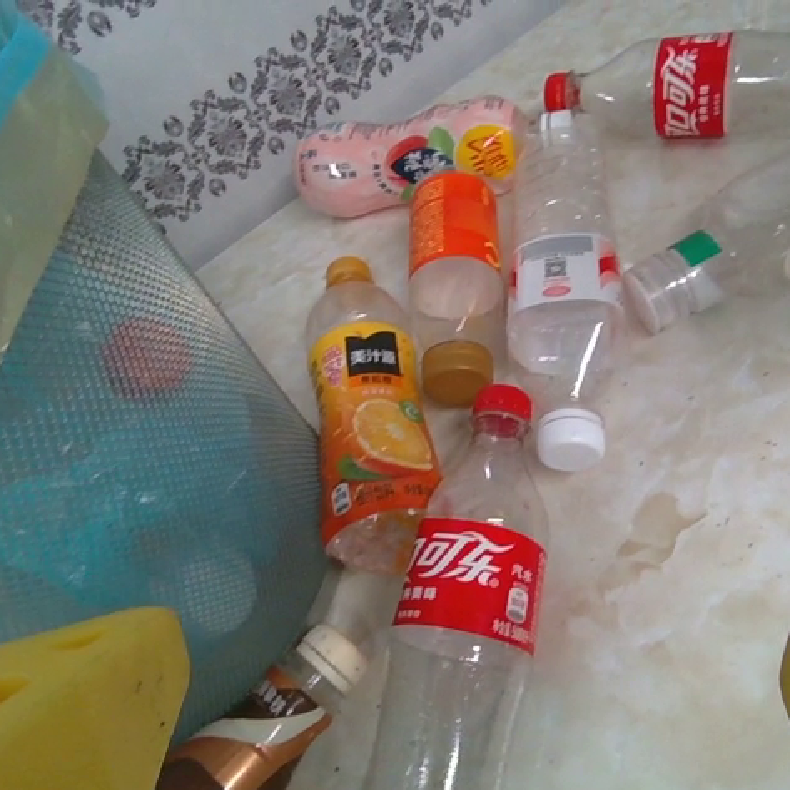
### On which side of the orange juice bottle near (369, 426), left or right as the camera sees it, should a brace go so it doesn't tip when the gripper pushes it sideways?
left

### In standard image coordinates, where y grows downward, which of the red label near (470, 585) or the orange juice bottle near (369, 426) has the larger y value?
the red label

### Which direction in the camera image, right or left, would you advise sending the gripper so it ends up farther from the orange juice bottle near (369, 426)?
right

